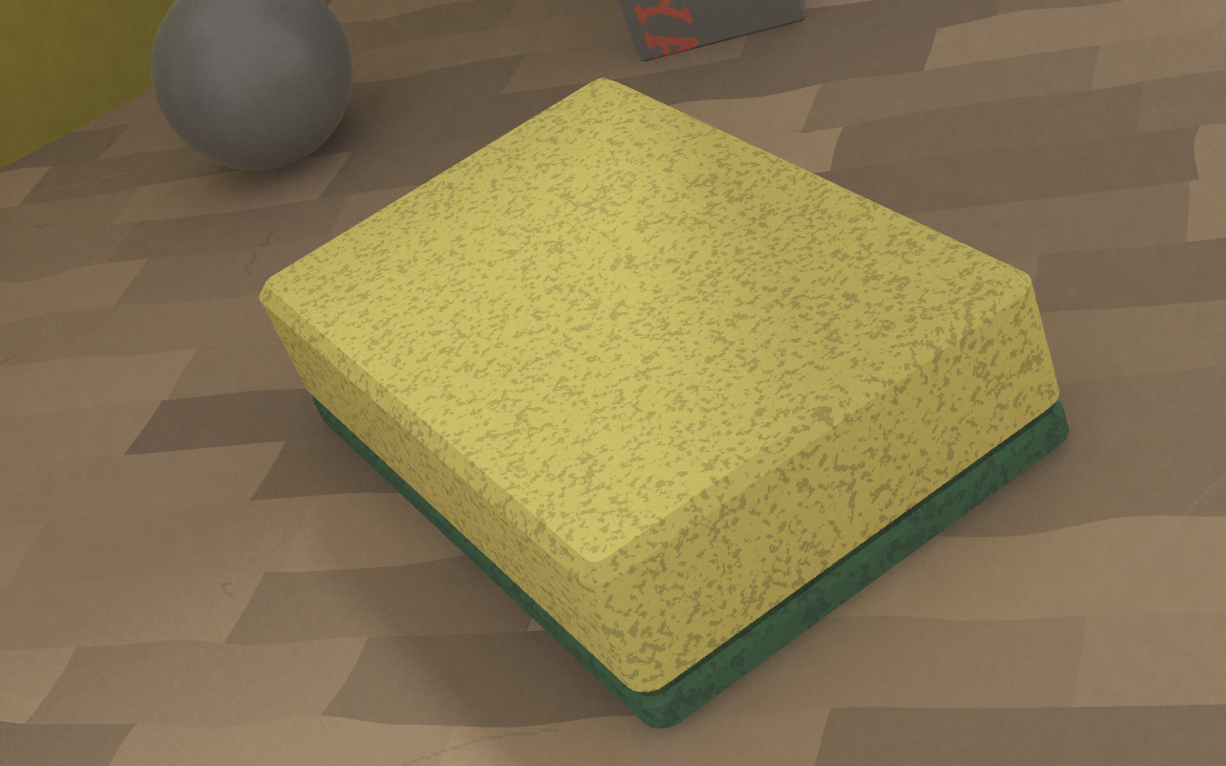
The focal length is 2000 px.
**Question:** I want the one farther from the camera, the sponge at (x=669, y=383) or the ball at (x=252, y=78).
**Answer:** ball

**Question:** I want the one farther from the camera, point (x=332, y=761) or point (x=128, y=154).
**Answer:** point (x=128, y=154)

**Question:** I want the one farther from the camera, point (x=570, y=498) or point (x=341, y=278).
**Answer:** point (x=341, y=278)

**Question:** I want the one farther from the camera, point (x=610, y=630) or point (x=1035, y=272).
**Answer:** point (x=1035, y=272)

